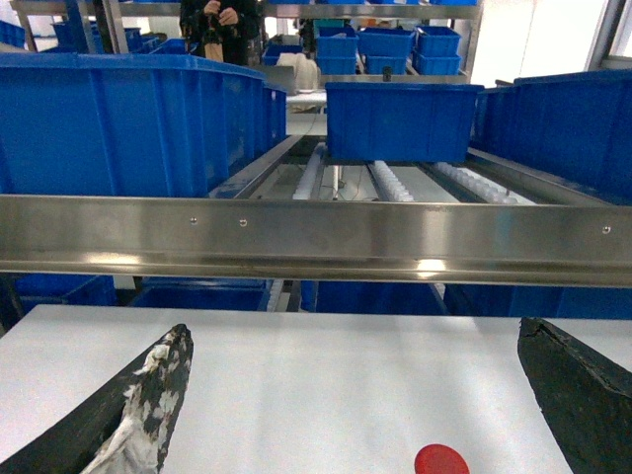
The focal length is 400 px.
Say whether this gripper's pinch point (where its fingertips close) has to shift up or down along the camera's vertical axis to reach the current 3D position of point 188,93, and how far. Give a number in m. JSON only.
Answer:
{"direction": "up", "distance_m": 0.183}

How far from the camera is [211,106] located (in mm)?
490

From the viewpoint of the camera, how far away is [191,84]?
42.5cm

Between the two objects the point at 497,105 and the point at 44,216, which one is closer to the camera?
the point at 44,216

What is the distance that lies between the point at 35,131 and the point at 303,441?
0.434 metres

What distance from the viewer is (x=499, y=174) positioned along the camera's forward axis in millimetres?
781

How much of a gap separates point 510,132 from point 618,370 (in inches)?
36.19

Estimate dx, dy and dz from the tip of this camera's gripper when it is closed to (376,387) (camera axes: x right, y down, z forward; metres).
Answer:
(0.047, 0.135, 0.339)

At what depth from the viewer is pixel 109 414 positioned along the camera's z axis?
0.068 metres

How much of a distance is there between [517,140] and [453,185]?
0.199 meters

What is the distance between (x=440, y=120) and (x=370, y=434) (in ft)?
2.362

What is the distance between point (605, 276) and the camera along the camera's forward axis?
479 millimetres

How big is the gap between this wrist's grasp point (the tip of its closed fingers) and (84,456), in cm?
6.1

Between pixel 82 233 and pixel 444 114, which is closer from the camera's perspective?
pixel 82 233

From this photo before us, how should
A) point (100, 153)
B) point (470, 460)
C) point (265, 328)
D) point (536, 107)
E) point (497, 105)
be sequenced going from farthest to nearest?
1. point (497, 105)
2. point (536, 107)
3. point (265, 328)
4. point (100, 153)
5. point (470, 460)

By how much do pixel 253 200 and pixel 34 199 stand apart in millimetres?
246

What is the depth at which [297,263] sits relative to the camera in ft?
1.559

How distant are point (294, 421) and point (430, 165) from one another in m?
0.713

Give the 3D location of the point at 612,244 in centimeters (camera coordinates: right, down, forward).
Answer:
(33.3, 0.0, 46.4)

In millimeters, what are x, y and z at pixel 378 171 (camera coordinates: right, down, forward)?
(107, -150, 823)

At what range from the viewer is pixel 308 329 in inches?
20.55

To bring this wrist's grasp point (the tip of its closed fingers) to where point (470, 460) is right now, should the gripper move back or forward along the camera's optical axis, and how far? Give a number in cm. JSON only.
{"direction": "forward", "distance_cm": 26.6}

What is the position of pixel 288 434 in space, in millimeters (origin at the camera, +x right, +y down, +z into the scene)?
(-37, 186, 389)

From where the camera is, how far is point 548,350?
9.2cm

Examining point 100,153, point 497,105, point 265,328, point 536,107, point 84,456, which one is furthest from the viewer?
point 497,105

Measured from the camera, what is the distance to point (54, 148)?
0.441m

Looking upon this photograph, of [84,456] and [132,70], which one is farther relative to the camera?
[132,70]
